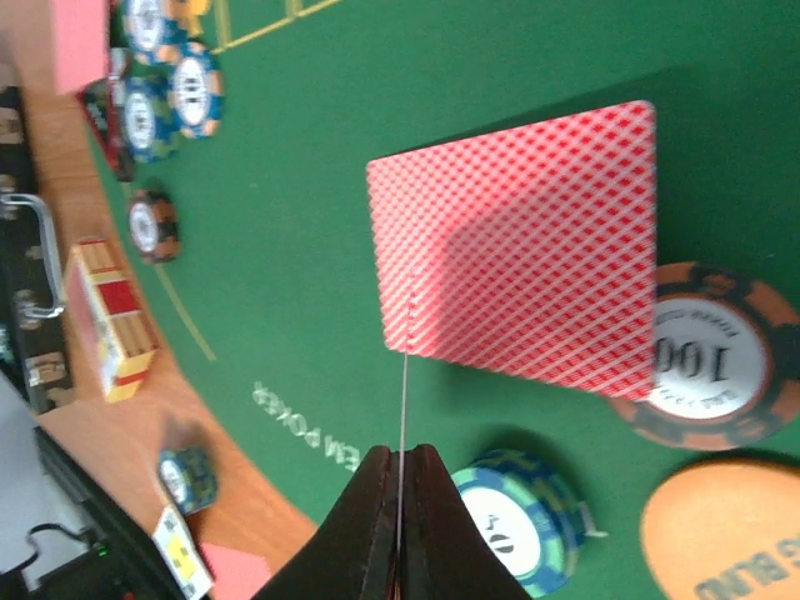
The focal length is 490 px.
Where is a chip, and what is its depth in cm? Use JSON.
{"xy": [726, 390], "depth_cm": 9.8}
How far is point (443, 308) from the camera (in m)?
0.149
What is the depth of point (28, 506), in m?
0.687
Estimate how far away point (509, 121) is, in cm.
12.5
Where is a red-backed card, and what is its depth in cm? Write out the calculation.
Location: (515, 234)
Edge pixels: (511, 130), (511, 374)
Size in pixels = 374 − 130 = 244 px
Physical size ≈ 6.5 cm
Depth = focal length × physical size / size in pixels = 490 × 6.5 / 244 = 13.1 cm
